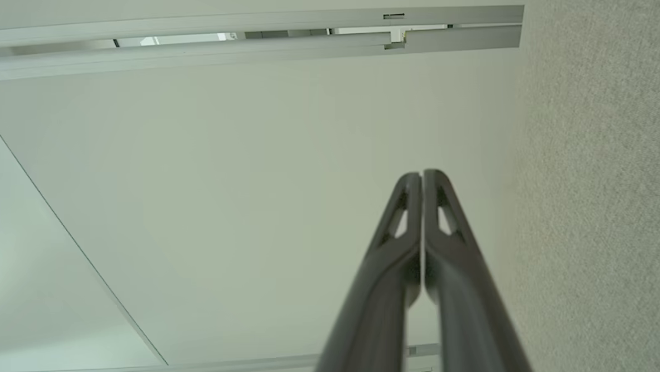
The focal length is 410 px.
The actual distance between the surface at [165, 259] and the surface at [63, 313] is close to 0.37 meters.
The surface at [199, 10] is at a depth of 0.69 meters.
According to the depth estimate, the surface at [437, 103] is 0.75 meters from the camera.
